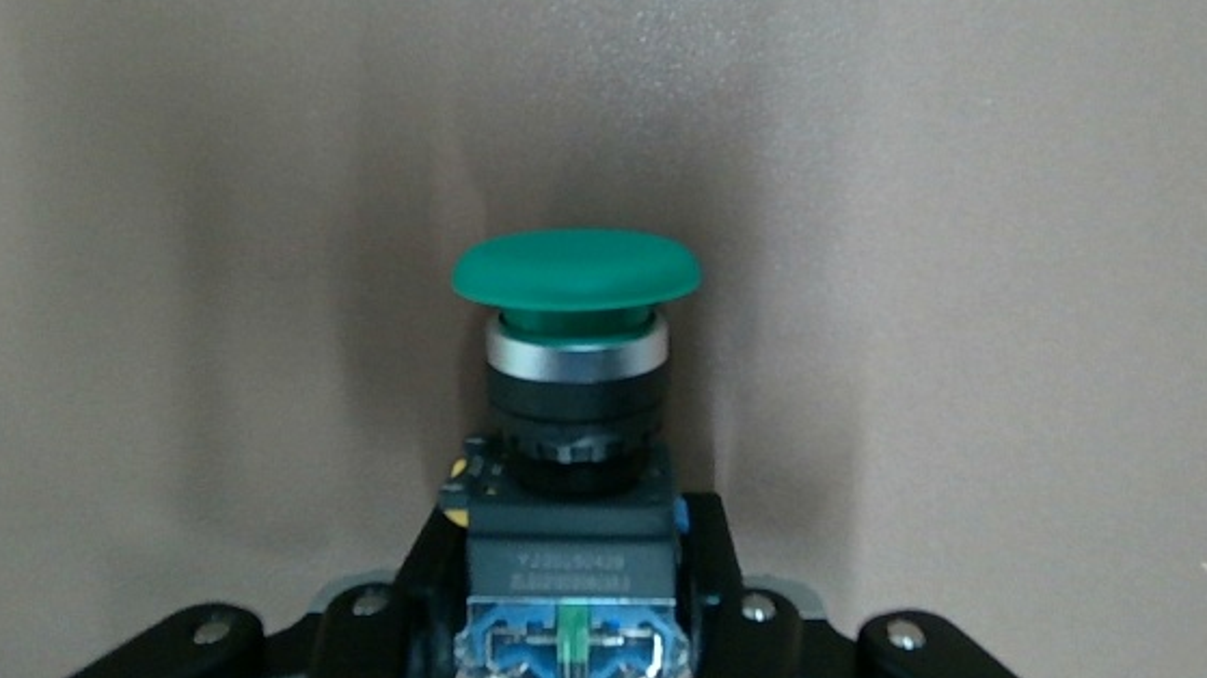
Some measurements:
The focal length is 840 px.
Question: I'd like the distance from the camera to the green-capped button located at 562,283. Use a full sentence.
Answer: The green-capped button located at 562,283 appears at a camera distance of 12.2 centimetres.

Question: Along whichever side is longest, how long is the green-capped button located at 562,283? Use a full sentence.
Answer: The length of the green-capped button located at 562,283 is about 3.7 centimetres.

